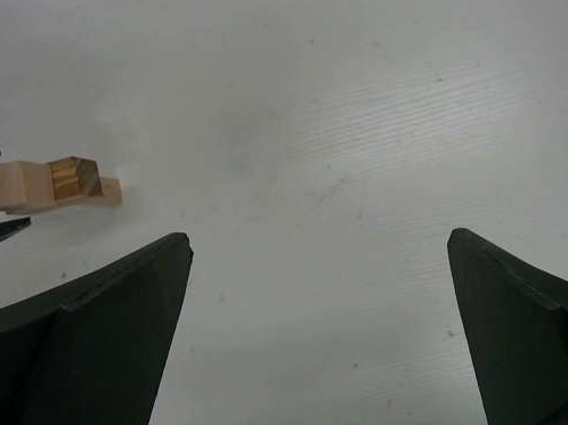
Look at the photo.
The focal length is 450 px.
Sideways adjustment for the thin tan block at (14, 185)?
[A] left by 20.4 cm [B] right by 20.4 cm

A

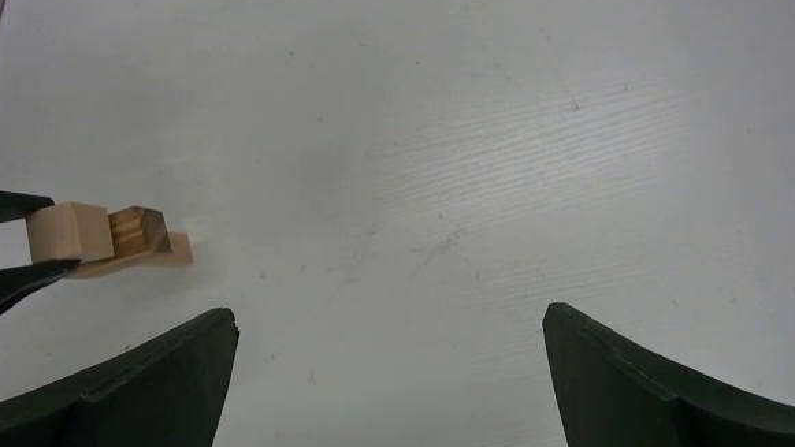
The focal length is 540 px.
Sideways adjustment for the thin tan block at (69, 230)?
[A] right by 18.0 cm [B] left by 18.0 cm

B

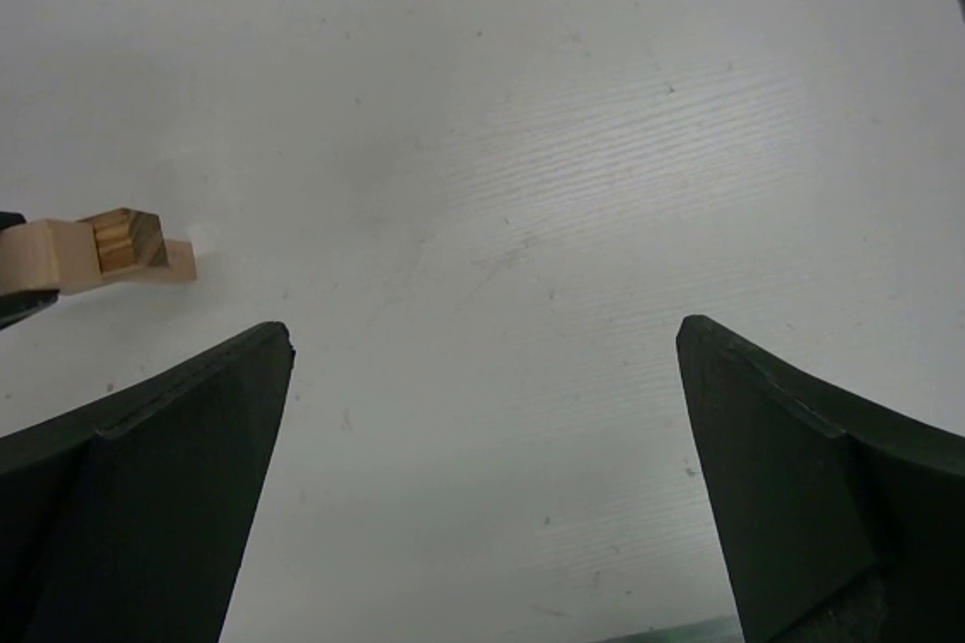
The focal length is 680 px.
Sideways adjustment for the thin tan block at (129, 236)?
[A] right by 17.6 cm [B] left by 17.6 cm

B

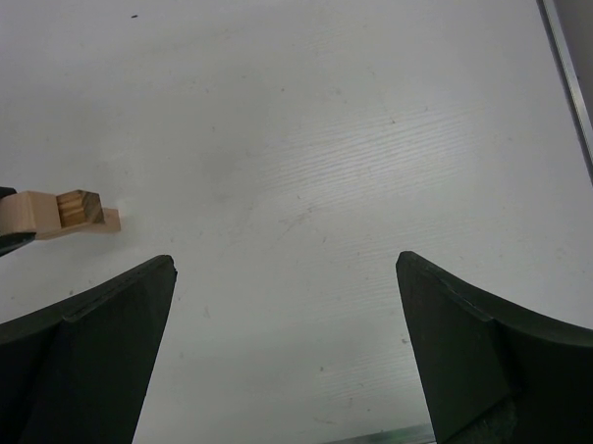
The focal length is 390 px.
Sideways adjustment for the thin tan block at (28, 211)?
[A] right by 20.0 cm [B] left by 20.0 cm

B

